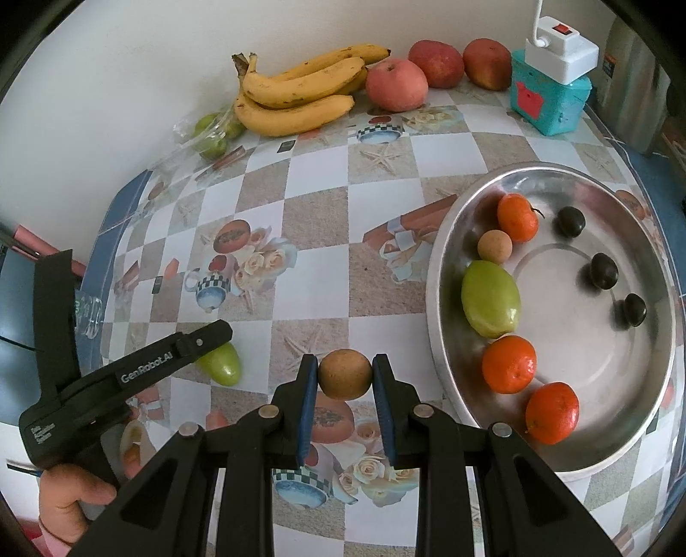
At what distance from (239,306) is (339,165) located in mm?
167

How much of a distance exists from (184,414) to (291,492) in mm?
135

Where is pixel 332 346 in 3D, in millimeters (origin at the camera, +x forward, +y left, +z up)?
(190, 7, -38)

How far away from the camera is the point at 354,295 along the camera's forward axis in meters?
0.197

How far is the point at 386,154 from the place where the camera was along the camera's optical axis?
22.8 centimetres

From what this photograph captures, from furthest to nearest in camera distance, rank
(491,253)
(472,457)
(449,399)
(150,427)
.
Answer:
1. (150,427)
2. (491,253)
3. (449,399)
4. (472,457)

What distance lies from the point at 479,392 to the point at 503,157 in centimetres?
21.1

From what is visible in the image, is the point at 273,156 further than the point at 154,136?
No

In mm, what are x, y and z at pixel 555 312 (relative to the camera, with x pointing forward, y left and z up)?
(145, -156, -13)

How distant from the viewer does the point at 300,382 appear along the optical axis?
9.4cm

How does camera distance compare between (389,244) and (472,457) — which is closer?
(472,457)

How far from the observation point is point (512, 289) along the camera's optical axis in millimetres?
135

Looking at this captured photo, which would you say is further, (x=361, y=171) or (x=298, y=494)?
(x=361, y=171)

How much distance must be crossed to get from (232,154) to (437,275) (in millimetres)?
336

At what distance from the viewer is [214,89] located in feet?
1.025

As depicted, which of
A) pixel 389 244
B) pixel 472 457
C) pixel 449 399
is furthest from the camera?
pixel 389 244

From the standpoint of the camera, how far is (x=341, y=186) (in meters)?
0.231

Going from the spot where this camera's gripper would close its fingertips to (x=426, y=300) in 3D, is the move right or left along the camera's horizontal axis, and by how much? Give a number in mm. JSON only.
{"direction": "right", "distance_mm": 48}

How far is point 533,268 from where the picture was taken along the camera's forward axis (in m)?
0.160

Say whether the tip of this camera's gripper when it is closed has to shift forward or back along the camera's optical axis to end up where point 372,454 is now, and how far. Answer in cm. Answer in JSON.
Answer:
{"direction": "forward", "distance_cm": 2.7}

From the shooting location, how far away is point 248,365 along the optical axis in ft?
0.676

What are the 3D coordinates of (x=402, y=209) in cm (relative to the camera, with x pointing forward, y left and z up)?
(20.6, -5.0, 7.0)

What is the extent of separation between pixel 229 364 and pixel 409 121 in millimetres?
296

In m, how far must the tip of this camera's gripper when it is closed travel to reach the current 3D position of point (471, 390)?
0.081

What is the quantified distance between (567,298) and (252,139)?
414 millimetres

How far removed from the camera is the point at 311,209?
0.764ft

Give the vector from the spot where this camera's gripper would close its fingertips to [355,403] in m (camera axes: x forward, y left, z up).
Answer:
(0.043, -0.008, -0.040)
